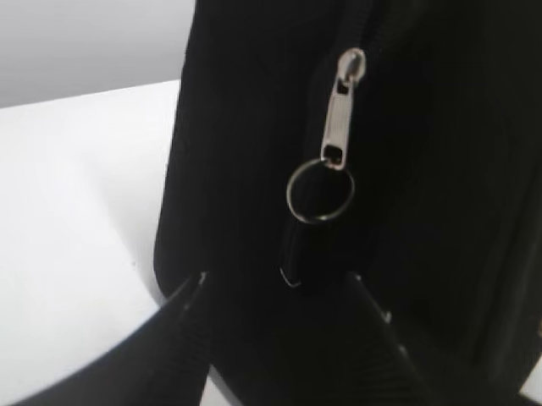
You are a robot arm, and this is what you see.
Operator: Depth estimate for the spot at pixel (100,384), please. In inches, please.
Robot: roughly 2.5 inches
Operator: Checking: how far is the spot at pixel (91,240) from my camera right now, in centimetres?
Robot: roughly 25.1 centimetres
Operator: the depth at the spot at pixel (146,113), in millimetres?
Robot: roughly 396 millimetres
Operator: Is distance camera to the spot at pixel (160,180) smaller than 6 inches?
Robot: no
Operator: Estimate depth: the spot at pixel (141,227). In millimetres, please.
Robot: roughly 266 millimetres
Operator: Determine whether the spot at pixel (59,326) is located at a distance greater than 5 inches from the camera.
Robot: yes
